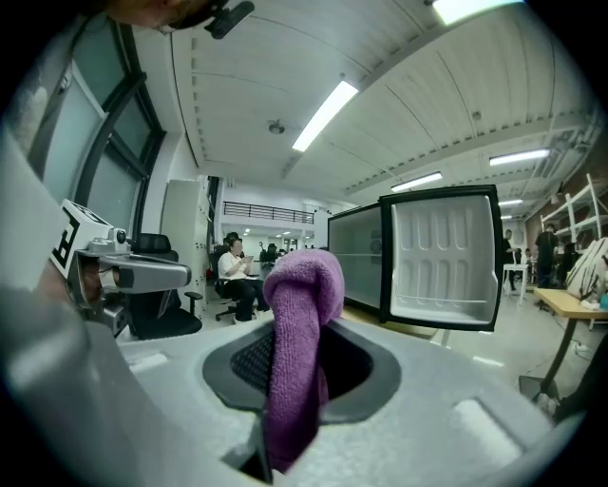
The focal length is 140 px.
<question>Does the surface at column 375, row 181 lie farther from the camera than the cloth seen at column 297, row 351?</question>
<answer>yep</answer>
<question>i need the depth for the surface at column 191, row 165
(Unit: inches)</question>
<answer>75.6</answer>
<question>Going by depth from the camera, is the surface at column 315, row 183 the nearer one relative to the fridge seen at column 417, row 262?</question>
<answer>nope</answer>
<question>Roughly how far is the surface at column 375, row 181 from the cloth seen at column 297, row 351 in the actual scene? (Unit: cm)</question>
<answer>381.1</answer>
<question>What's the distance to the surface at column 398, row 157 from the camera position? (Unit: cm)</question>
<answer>224.1</answer>
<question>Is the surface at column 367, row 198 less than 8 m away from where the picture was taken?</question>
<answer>yep</answer>
